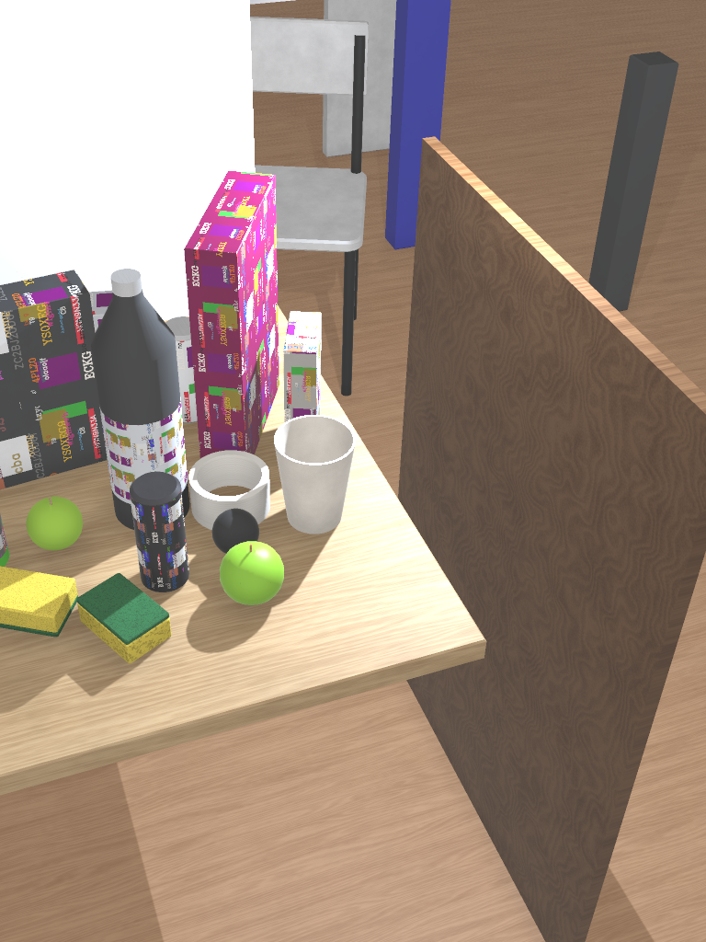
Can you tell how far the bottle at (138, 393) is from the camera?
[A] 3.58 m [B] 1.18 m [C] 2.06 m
B
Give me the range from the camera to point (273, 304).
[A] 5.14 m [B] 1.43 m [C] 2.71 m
B
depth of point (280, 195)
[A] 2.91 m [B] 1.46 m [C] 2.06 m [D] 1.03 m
A
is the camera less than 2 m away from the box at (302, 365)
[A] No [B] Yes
B
